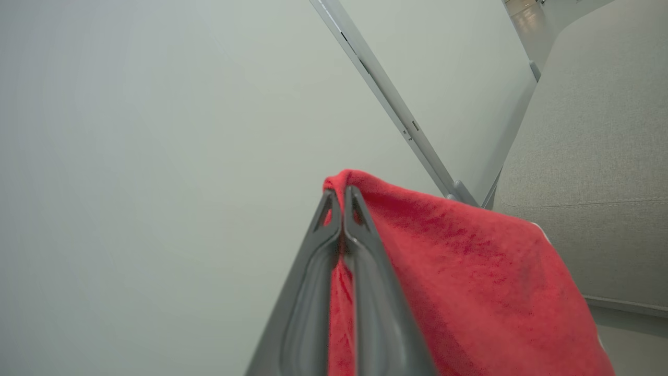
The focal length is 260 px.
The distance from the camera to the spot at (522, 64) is 1.168 meters.
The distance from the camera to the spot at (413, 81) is 0.789 meters.
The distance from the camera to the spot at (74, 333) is 0.344 meters.
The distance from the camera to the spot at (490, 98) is 1.000 meters.
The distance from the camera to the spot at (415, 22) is 0.813 meters.
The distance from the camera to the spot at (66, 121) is 0.362 meters.
